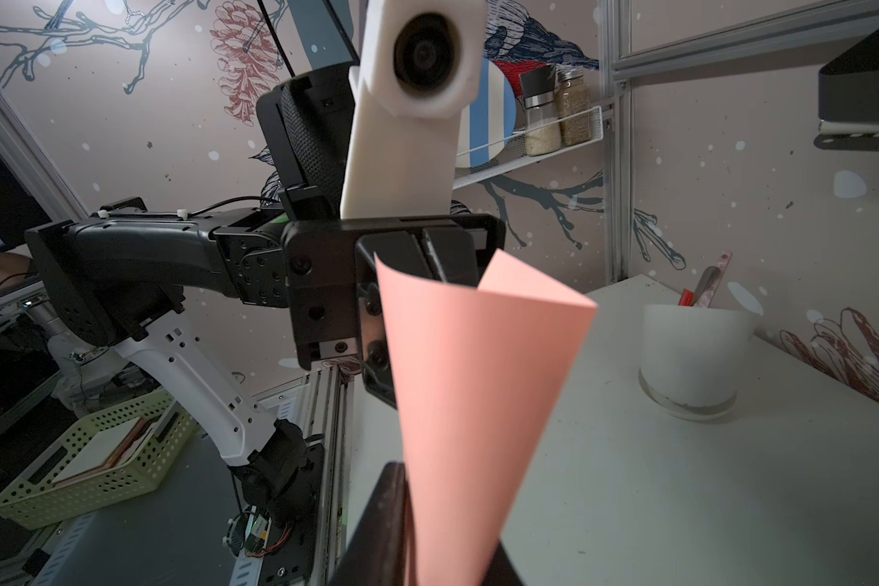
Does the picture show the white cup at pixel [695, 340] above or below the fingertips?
Above.
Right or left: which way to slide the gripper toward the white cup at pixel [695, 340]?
Right.
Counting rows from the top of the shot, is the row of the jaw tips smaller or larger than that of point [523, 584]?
Smaller.
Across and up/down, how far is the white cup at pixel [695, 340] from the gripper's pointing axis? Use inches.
13.0 inches to the right, 5.6 inches down.
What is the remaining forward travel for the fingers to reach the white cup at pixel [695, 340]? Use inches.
About 10.7 inches.
